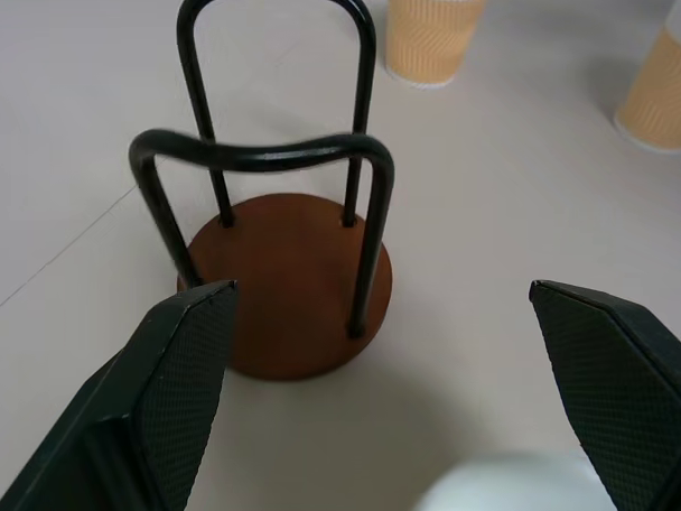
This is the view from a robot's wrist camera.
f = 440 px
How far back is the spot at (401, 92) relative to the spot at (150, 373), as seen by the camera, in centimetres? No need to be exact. 27 centimetres, approximately.
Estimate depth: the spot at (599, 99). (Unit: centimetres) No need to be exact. Maybe 33 centimetres.
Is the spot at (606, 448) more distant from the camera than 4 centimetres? yes
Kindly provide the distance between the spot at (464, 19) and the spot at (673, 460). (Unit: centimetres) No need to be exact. Straight line: 29 centimetres.
